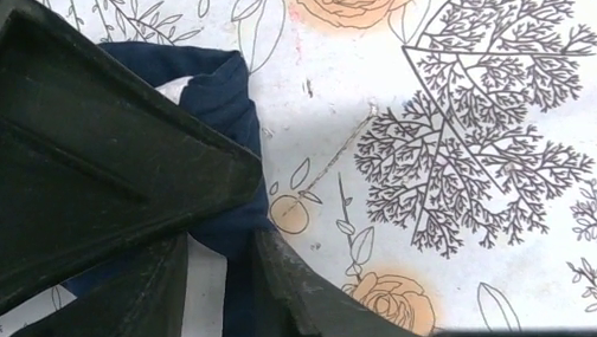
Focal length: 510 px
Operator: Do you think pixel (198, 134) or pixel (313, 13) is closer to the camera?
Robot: pixel (198, 134)
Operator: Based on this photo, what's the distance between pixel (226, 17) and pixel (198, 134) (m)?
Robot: 0.05
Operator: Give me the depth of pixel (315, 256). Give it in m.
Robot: 0.16
